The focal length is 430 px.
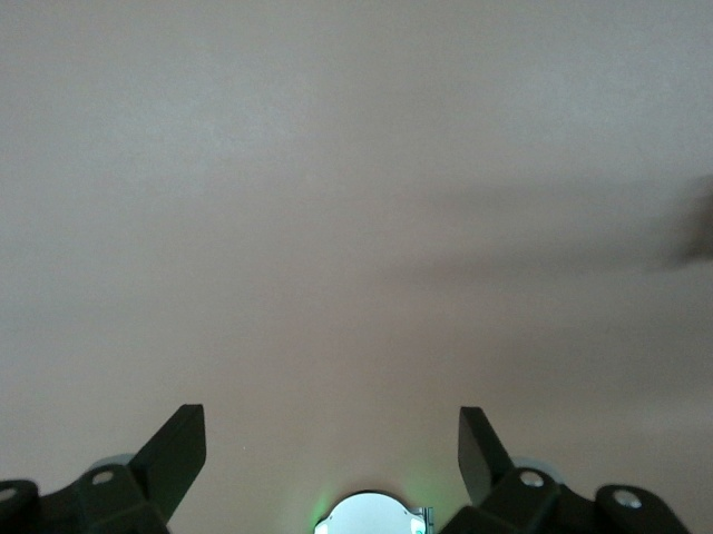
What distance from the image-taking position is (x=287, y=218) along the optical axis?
1.695 feet

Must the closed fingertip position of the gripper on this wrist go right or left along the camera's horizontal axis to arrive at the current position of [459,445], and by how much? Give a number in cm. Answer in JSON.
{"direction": "right", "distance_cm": 4.6}

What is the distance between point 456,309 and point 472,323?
0.03m

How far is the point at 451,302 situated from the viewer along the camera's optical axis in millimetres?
553

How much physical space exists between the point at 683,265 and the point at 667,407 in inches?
8.03

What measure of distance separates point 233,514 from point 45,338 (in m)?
0.37

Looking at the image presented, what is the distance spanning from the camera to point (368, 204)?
1.668 feet

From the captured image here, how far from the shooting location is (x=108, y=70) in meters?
0.48

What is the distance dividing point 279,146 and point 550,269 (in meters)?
0.36

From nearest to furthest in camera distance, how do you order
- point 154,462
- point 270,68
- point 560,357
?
point 154,462, point 270,68, point 560,357

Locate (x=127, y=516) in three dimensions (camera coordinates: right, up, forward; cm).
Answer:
(-4.6, -4.9, 8.5)

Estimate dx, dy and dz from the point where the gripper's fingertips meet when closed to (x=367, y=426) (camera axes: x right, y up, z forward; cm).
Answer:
(2.0, -15.9, 45.1)

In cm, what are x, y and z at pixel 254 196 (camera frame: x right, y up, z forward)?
(-12.4, 8.9, 50.9)

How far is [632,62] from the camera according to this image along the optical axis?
467 millimetres

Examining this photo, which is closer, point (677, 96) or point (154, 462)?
point (154, 462)

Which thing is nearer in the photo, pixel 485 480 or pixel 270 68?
pixel 485 480

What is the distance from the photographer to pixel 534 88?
47.3cm

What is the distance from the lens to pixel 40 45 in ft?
1.56

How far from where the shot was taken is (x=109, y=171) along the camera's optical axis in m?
0.51

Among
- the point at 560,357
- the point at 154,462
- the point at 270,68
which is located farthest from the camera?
the point at 560,357

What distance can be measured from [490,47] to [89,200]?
19.55 inches

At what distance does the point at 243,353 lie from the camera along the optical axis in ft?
1.90

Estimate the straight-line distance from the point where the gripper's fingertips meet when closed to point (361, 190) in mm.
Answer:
374

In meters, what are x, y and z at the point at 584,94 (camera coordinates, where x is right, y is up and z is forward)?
(0.249, 0.198, 0.475)

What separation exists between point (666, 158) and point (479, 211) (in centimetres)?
22.3

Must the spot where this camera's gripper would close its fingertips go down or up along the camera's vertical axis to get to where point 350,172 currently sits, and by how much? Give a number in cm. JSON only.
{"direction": "up", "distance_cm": 17.6}
